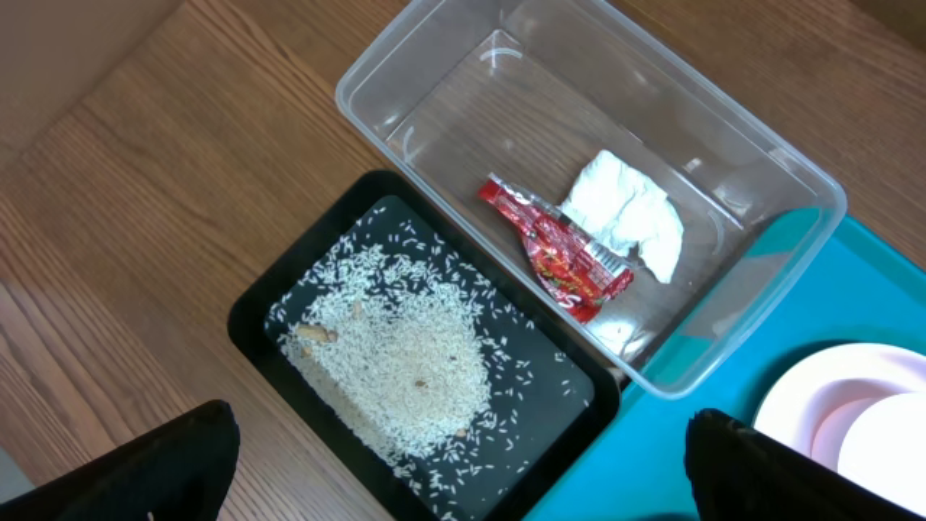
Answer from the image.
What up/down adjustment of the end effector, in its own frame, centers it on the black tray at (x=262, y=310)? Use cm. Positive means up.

-14.4

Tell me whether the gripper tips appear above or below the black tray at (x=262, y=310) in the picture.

Below.

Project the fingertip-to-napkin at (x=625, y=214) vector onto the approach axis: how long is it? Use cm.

27.7

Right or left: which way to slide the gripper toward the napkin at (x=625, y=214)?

right

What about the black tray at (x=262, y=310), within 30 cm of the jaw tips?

No.

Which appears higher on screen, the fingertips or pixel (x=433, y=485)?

The fingertips.

